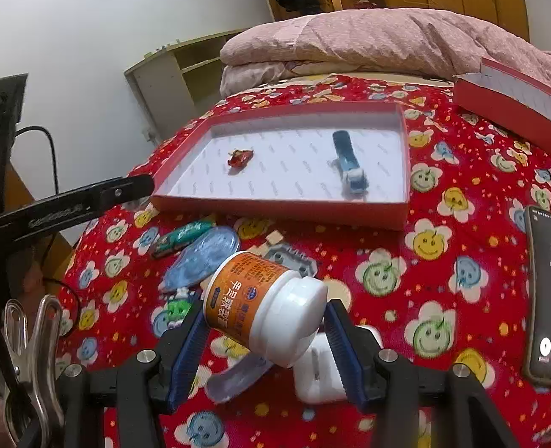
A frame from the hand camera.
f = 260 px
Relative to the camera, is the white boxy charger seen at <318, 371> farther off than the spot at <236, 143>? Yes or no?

no

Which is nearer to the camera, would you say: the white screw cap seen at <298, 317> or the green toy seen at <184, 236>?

white screw cap

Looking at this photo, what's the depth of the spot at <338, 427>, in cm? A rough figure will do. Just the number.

12

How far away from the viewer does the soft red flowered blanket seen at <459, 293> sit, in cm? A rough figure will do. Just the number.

14

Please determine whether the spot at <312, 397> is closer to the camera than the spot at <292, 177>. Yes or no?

yes

